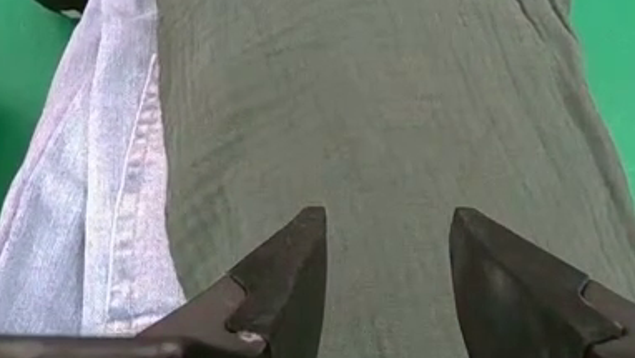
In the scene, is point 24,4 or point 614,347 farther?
point 24,4

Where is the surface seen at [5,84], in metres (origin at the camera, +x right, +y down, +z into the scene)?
(-0.219, -0.067, 0.376)

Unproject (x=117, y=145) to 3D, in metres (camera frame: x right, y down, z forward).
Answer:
(-0.088, -0.015, 0.237)

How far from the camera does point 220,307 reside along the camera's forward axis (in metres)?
0.067

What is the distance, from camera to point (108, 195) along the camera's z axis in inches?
8.91

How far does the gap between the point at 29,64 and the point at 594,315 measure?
411 millimetres

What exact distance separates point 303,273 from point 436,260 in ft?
0.536

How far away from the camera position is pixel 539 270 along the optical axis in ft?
0.251

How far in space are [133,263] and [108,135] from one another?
61 mm

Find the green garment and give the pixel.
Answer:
[371, 57]

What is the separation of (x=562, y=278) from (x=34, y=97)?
0.379 metres

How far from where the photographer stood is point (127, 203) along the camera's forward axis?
0.226 meters

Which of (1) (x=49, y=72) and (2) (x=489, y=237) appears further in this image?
(1) (x=49, y=72)

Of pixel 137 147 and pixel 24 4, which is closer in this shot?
pixel 137 147

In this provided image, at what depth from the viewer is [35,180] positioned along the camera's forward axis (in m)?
0.226

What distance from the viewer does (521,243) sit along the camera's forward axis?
87 mm

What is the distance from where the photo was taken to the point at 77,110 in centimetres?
24.6

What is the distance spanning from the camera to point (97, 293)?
21.0cm
